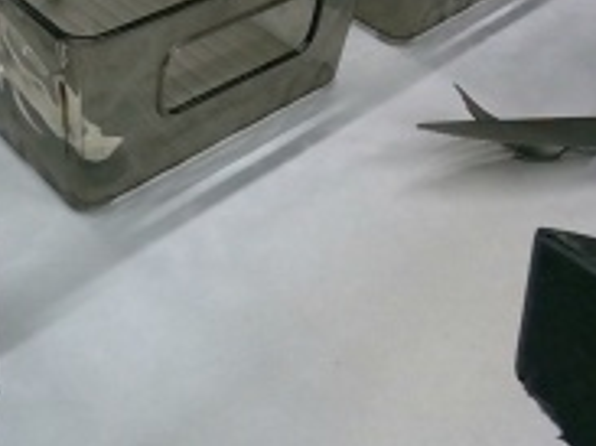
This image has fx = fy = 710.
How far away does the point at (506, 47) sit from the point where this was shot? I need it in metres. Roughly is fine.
0.39
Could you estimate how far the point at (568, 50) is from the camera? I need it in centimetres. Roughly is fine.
40
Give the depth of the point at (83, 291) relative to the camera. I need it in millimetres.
235
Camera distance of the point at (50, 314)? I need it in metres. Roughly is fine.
0.23
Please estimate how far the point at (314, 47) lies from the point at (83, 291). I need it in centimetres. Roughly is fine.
15
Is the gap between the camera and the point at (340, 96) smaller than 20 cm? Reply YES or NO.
NO.
